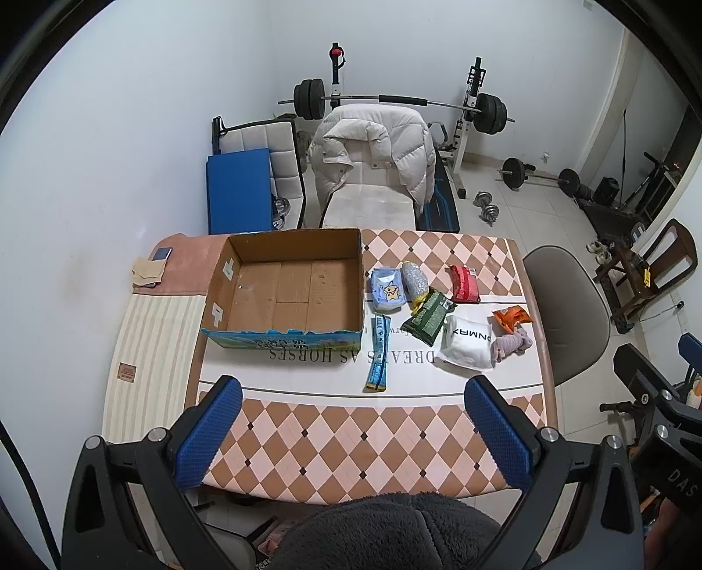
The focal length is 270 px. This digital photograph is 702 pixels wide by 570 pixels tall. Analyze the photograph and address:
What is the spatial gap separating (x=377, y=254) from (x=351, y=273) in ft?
0.30

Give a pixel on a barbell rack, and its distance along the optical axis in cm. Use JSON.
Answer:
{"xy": [403, 100], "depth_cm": 144.4}

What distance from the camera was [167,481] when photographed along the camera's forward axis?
4.8 centimetres

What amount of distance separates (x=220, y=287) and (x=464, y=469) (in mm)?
675

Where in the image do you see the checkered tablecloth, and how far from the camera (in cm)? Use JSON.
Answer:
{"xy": [351, 448], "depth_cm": 46.4}

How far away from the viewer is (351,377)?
53.8 cm

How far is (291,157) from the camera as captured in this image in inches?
42.78

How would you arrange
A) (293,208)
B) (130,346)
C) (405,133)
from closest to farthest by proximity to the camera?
(130,346) → (405,133) → (293,208)

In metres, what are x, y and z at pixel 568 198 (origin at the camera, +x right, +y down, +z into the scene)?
(2.261, -1.042, 1.977)

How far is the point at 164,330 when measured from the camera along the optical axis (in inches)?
23.13

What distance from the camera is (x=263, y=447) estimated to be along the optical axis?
0.46 meters

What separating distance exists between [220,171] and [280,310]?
0.84 metres

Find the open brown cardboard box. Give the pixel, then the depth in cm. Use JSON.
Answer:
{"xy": [284, 290], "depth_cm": 63.8}

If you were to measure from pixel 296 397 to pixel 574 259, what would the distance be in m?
0.79

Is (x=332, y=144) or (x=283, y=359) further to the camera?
(x=332, y=144)

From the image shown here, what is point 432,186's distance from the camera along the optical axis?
1318mm

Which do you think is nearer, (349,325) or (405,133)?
(349,325)

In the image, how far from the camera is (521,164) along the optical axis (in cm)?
173.4

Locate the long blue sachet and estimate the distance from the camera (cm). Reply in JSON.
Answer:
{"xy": [378, 352], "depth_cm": 54.1}

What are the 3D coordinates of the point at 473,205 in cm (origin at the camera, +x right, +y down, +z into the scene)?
(91.9, -71.1, 181.5)

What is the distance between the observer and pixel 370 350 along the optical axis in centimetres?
56.9
